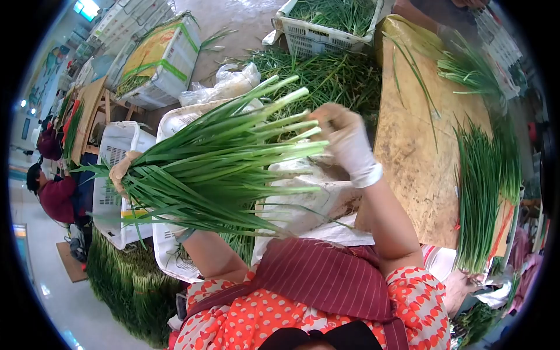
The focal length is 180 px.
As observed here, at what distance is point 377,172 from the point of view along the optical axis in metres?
0.223

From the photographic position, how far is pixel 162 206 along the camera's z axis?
193mm

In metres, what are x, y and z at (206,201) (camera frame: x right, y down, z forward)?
(-0.086, 0.031, 0.191)

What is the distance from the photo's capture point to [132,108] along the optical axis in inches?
35.14

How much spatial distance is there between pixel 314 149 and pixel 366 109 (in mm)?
593

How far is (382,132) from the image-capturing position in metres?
0.363

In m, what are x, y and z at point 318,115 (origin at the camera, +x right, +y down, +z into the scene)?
(0.046, -0.073, 0.214)

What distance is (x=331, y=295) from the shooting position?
18.3 cm

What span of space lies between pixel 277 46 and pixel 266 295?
4.132 feet

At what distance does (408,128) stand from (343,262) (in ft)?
1.177

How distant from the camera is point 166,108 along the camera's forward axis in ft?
3.289

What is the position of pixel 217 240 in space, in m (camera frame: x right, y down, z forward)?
(-0.114, 0.117, 0.287)

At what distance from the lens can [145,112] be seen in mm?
1067

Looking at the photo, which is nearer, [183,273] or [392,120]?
[392,120]

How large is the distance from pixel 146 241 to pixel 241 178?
4.072 feet

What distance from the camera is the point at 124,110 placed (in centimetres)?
93.3

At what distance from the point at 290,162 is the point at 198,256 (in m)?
0.298

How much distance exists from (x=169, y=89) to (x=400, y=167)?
1.174 m

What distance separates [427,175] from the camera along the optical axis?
1.089ft
